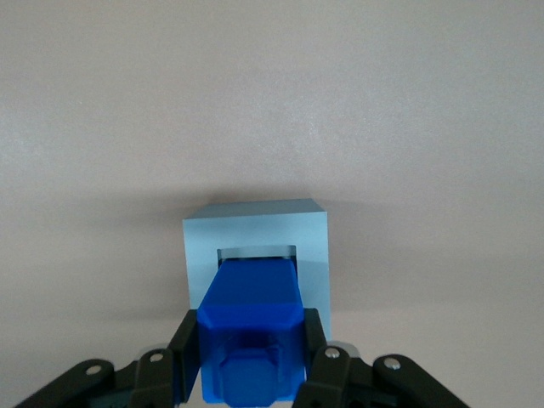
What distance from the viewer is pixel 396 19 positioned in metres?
0.263

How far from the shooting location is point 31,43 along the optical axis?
0.261 meters

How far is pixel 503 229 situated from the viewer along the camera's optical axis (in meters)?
0.286

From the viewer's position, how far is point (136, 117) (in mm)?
270

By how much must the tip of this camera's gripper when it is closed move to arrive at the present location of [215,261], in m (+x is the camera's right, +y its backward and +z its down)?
(-0.028, -0.051, -0.018)

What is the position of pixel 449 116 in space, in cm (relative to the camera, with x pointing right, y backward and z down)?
(14.6, -27.4, -7.4)

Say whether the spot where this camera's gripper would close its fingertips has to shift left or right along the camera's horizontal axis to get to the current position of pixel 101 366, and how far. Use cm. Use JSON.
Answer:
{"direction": "left", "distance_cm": 4.5}

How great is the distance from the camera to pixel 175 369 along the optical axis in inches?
4.30

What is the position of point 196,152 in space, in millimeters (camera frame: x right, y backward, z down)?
(-66, -275, -44)

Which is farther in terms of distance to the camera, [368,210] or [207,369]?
[368,210]

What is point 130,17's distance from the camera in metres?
0.260

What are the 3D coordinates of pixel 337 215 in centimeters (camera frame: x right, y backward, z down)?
(5.3, -28.3, 0.9)

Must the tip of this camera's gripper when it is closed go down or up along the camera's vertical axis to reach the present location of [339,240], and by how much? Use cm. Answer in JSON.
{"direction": "up", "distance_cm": 2.2}

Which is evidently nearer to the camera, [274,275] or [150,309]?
[274,275]

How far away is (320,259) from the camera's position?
206 millimetres

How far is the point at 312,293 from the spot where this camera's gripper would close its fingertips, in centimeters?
6.3

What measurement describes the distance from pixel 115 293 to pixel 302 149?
208 millimetres

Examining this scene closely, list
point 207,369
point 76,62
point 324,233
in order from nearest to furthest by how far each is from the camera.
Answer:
point 207,369
point 324,233
point 76,62

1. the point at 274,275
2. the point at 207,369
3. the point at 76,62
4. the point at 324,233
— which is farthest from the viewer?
the point at 76,62

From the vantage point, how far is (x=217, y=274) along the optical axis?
180 millimetres

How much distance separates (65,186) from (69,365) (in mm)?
164

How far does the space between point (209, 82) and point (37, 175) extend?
0.165m

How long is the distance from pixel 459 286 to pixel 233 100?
0.257 meters

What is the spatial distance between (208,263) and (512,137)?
0.271 m

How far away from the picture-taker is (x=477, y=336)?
299 mm

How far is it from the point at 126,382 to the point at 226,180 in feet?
0.634

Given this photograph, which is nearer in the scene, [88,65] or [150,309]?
[88,65]
